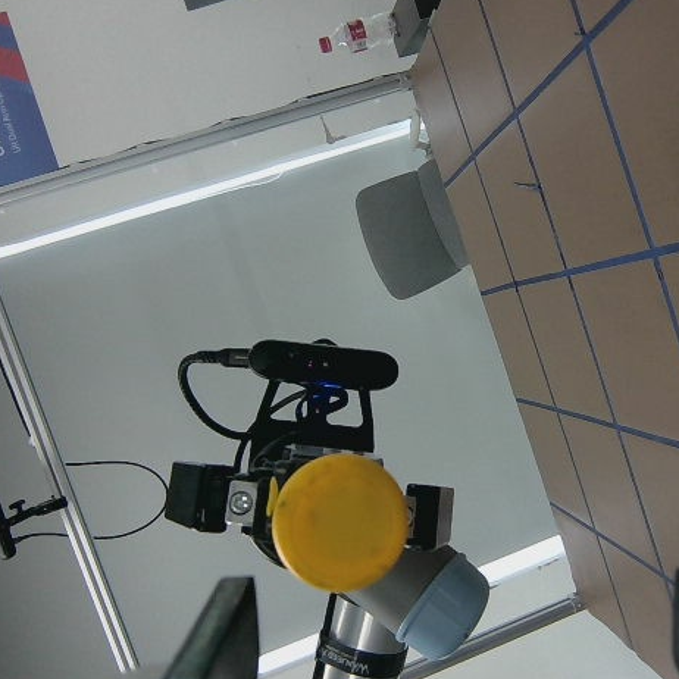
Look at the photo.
What's the actual width across the yellow cap at (x=341, y=515)?
A. 0.8 inches B. 1.5 inches
B.
